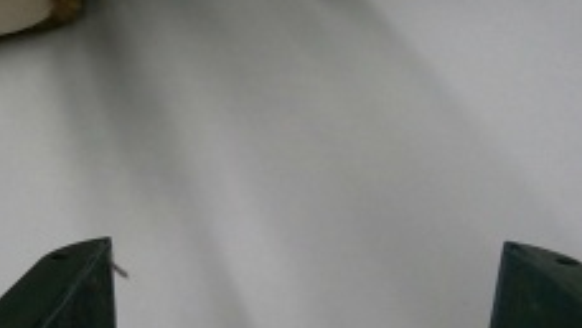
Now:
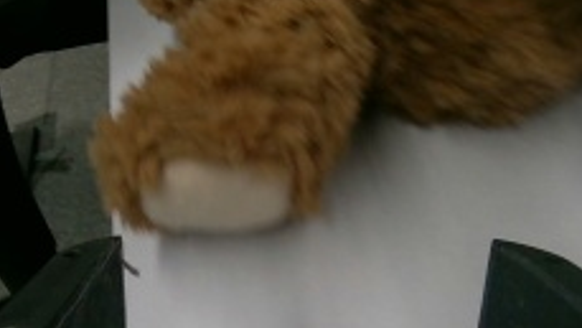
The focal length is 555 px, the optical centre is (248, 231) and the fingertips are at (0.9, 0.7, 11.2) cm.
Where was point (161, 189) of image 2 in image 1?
out of view
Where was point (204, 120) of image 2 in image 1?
out of view
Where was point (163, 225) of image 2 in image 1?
out of view
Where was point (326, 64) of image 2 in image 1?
out of view
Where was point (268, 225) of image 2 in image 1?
[39, 23]
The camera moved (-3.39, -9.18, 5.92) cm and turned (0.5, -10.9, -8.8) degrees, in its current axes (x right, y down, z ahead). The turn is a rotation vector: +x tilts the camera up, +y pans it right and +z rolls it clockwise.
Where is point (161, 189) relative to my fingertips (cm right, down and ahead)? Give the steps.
In image 1: out of view, so can't triangulate
Estimated depth: about 16.5 cm
Right of the camera = (x - centre x) * depth / focal length = (161 - 248) * 16.5 / 555 = -2.6 cm
Down from the camera = (y - centre y) * depth / focal length = (189 - 231) * 16.5 / 555 = -1.2 cm
From the fingertips = (right, down, depth) - fingertips = (-2.6, -1.2, 16.5) - (0.9, 0.7, 11.2) = (-3.5, -1.9, 5.3) cm
Between the fingers? no
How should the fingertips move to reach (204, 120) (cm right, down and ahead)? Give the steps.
In image 1: out of view, so can't triangulate
Estimated depth: about 16.2 cm
Right of the camera = (x - centre x) * depth / focal length = (204 - 248) * 16.2 / 555 = -1.3 cm
Down from the camera = (y - centre y) * depth / focal length = (120 - 231) * 16.2 / 555 = -3.2 cm
From the fingertips = (right, down, depth) - fingertips = (-1.3, -3.2, 16.2) - (0.9, 0.7, 11.2) = (-2.2, -3.9, 5.0) cm
Between the fingers? no
